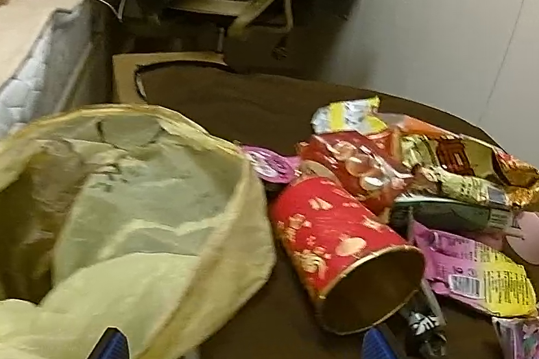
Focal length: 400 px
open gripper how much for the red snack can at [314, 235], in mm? 55 mm or so.
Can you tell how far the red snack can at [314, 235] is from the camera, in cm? 21.1 cm or so.
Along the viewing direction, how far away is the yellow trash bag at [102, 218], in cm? That's 26.5 cm.
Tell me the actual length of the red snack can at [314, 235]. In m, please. Probably 0.098 m.
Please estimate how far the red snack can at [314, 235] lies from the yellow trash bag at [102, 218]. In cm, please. Around 14.7 cm.
